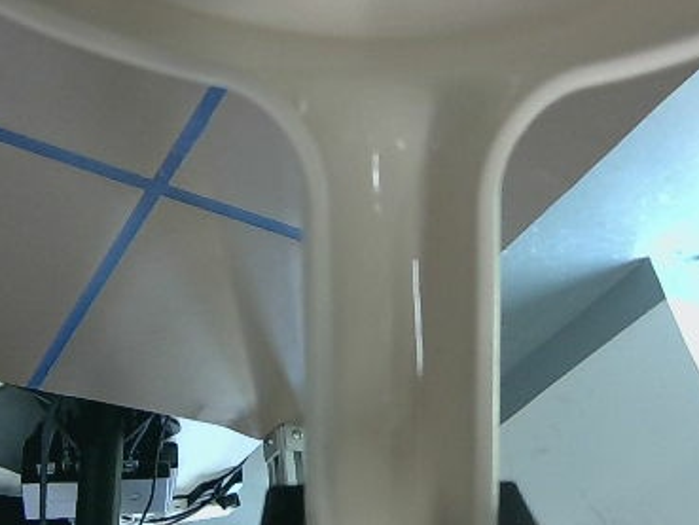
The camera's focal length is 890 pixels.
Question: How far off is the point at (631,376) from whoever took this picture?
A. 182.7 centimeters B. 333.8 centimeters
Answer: A. 182.7 centimeters

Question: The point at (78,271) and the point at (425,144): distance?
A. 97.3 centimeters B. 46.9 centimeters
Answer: B. 46.9 centimeters

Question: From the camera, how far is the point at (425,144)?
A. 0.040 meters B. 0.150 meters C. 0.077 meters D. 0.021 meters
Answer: B. 0.150 meters

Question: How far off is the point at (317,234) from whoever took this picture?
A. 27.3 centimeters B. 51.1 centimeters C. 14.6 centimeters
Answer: C. 14.6 centimeters

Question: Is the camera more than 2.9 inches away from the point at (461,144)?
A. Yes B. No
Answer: A. Yes

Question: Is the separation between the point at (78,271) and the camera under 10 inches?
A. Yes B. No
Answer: B. No

